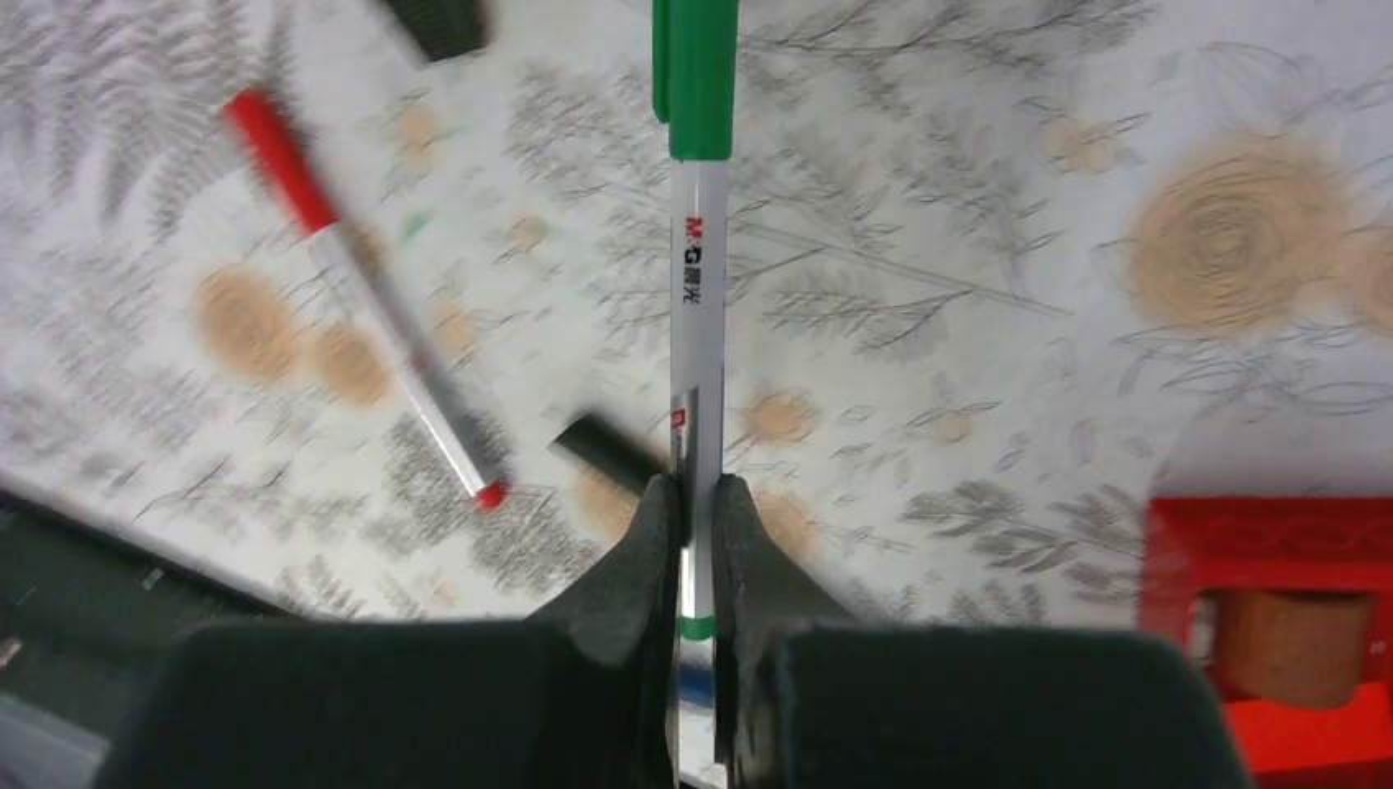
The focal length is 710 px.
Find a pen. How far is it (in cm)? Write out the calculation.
Position in the image: (248, 110)
Opposite edges: (238, 96), (500, 504)
Size in the image = √((500 - 238)² + (504 - 96)²) = 485 px
True size ≈ 14.1 cm
Distance = focal length × true size / size in the image = 710 × 14.1 / 485 = 20.6 cm
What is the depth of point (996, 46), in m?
0.162
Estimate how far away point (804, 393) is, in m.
0.203
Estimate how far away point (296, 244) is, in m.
0.224
